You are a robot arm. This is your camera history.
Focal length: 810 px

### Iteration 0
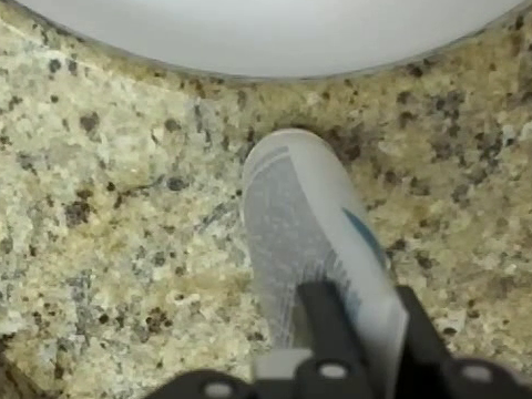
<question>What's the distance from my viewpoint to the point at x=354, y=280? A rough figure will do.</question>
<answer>Roughly 16 centimeters from the viewpoint.</answer>
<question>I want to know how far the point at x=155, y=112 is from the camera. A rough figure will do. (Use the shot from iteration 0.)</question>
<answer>That's 33 centimeters.</answer>

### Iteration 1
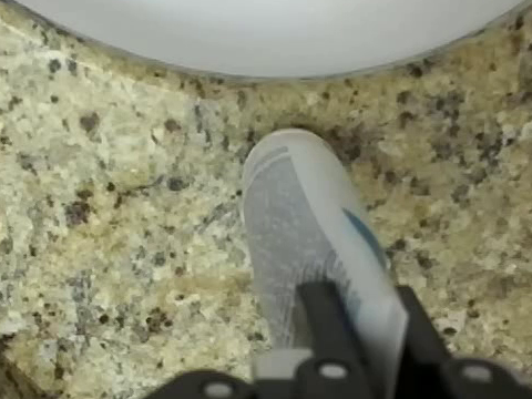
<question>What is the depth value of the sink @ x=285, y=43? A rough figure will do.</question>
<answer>Roughly 32 centimeters from the viewpoint.</answer>
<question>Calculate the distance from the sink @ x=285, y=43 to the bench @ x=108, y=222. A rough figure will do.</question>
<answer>My estimate is 11 centimeters.</answer>

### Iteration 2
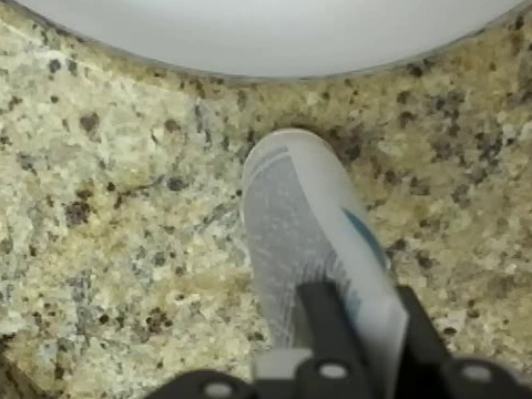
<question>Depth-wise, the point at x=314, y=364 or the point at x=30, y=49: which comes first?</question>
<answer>It looks like the point at x=314, y=364 is nearer.</answer>
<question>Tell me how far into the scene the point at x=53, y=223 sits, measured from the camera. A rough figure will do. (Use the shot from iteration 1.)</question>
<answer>About 35 centimeters from the camera.</answer>
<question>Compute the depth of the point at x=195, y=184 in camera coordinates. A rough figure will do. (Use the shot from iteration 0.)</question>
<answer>The depth is 34 centimeters.</answer>
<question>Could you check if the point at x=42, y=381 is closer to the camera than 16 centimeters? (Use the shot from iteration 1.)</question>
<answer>No</answer>
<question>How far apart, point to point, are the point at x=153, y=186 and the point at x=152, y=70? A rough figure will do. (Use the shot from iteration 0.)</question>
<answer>Approximately 5 centimeters.</answer>
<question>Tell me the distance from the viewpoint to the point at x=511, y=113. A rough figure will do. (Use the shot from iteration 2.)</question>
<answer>Maybe 33 centimeters.</answer>
